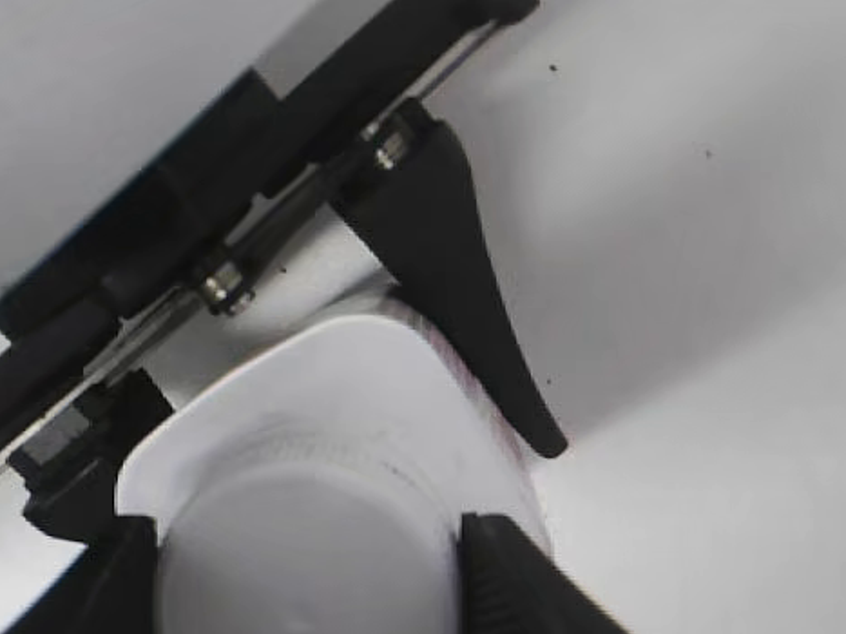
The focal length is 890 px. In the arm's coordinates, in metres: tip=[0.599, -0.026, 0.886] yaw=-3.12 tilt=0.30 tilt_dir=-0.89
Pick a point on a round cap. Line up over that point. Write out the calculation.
Round cap: pixel (301, 613)
Where the gripper would land: (311, 584)
Error right in the picture ≈ 0.002 m
Error up in the picture ≈ 0.004 m
Picture right, in the arm's axes = (cos(yaw), sin(yaw)) = (cos(-3.12), sin(-3.12)) = (-1.000, -0.022)
Picture up, in the arm's axes = (-sin(yaw), cos(yaw)) = (0.022, -1.000)
Move = error right × picture right + error up × picture up = 0.002 × (-1.000, -0.022) + 0.004 × (0.022, -1.000) = (-0.002, -0.004) m
Goal = tip + move = (0.599, -0.026) + (-0.002, -0.004) = (0.597, -0.030) m
Length of the move = √((-0.002)² + (-0.004)²) = 0.004 m
Already lined up (within 0.02 m)? 0.004 < 0.02, so yes
